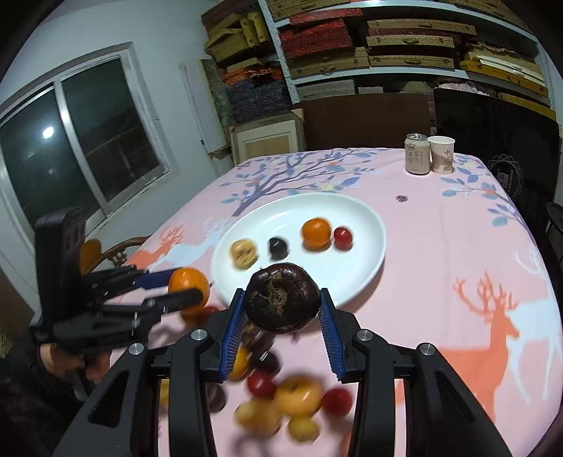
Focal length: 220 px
(1) The location of the red cherry tomato near (x=337, y=400): how do I move the dark purple fruit near (x=282, y=300) there, using the camera's left/right, up/down and forward/back? Measure in mm. A rough figure will do. Use signs: + is right and down and forward.
Solution: [+46, +105, +34]
(2) Which side of the dark purple fruit near (x=282, y=300) is the bigger orange-yellow fruit near (x=184, y=278) on in the image, left or right?
Solution: left
(3) Compared with the bigger orange-yellow fruit near (x=184, y=278), is the dark purple fruit near (x=282, y=300) closer to the camera or farther from it?
Solution: closer
(4) Considering only the image's vertical axis, to reach the red cherry tomato near (x=337, y=400), which way does the bigger orange-yellow fruit near (x=184, y=278) need to move?
Solution: down
(5) is the dark purple fruit near (x=282, y=300) more than 90 mm across
(Y/N)
Solution: N
